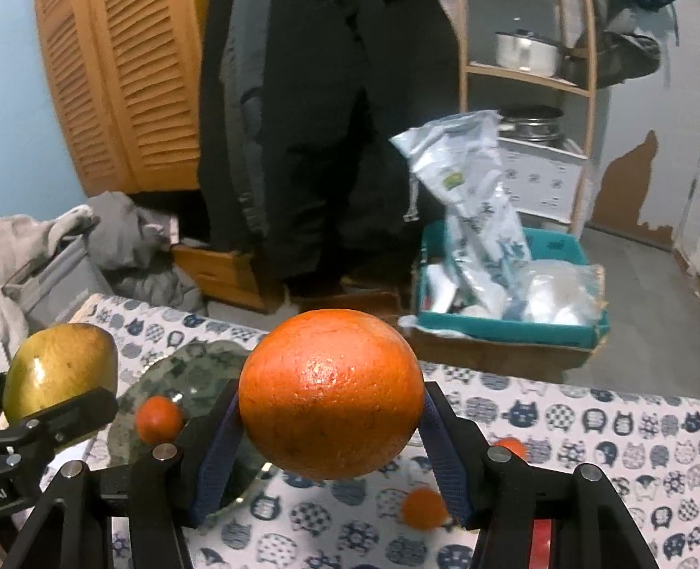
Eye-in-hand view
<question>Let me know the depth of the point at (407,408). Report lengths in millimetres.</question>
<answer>approx. 92 millimetres</answer>
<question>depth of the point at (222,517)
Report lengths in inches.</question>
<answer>approx. 10.9 inches</answer>
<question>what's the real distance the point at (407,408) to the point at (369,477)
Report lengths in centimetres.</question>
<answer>approx. 27.0 centimetres</answer>
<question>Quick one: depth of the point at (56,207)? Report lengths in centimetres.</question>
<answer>approx. 85.9 centimetres</answer>
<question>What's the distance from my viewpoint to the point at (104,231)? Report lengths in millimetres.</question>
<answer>approx. 718 millimetres</answer>
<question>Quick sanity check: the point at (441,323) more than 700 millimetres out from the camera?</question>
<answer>no</answer>
